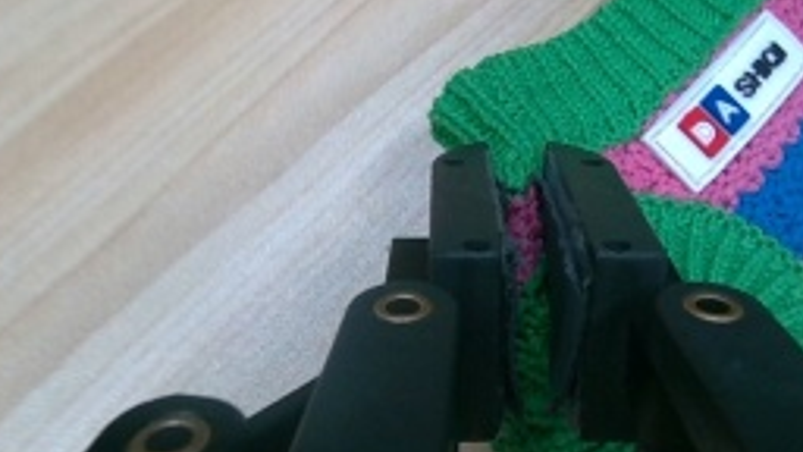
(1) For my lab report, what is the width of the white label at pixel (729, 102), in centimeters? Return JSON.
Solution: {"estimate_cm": 1.4}
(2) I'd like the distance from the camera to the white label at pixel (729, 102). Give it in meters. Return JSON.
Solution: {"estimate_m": 0.121}
